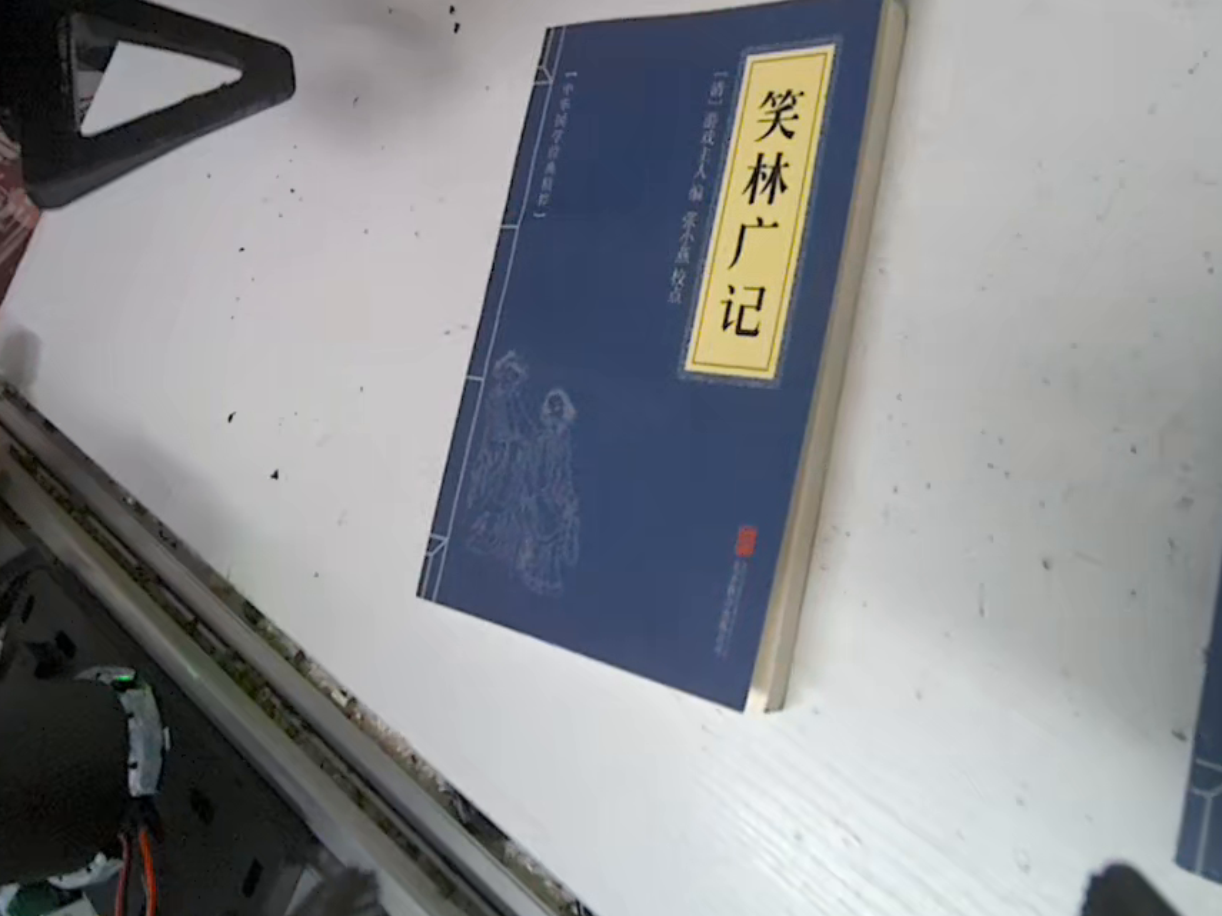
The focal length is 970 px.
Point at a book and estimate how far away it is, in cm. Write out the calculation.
Pixel: (626, 516)
Endpoints: (597, 659), (724, 10)
Size in the image = √((724 - 597)² + (659 - 10)²) = 661 px
Actual size ≈ 18.4 cm
Depth = focal length × actual size / size in the image = 970 × 18.4 / 661 = 27.0 cm
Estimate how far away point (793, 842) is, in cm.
24.1
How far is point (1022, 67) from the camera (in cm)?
25.9
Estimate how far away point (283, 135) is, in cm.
41.4
